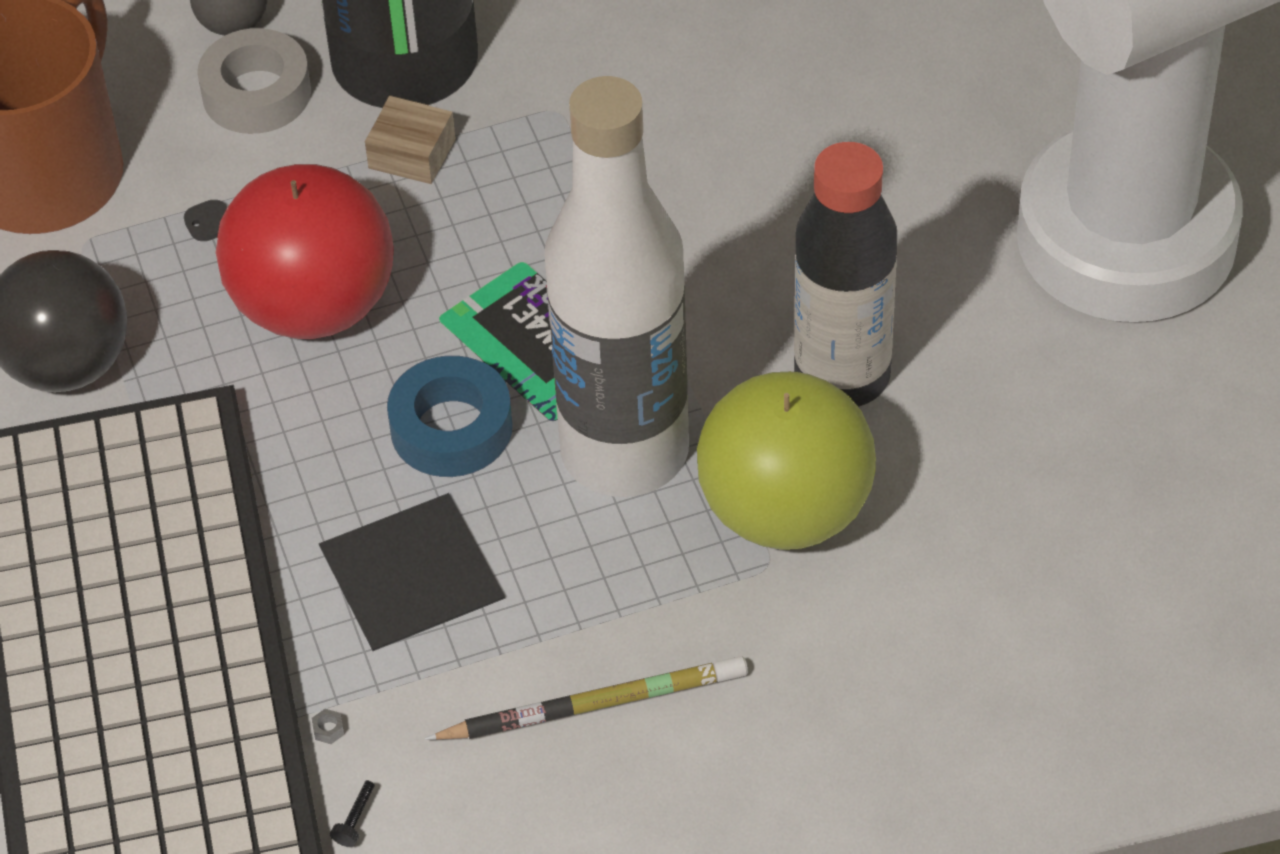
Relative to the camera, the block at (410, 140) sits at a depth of 1.63 m.
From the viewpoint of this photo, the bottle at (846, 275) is 1.47 m away.
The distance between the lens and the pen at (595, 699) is 1.44 m.
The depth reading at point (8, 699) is 1.44 m.
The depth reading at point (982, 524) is 1.50 m.
